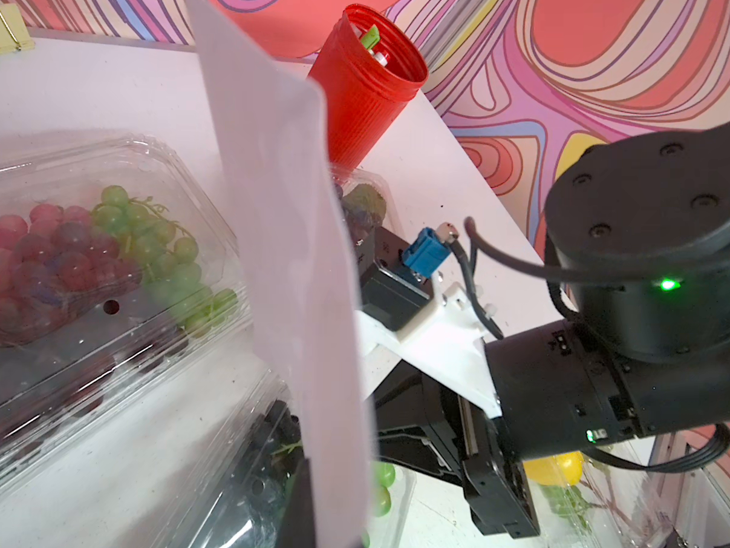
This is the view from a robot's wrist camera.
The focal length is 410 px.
How far is the red grape box located at (8,306) from where the picture was taken? (in millimeters) A rough figure will do.

200 millimeters

Which one's further back, pixel (470,87) or pixel (576,55)?

pixel (470,87)

Can you see whether pixel (609,313) or pixel (75,241) is farther from the camera?

pixel (75,241)

What's the distance from my viewpoint to pixel (43,50)? (in millimeters) A rough figure will do.

339 millimeters

Please give distance of pixel (273,414) from the red grape box located at (8,306). (in millimeters) A rough figure will do.

176 millimeters

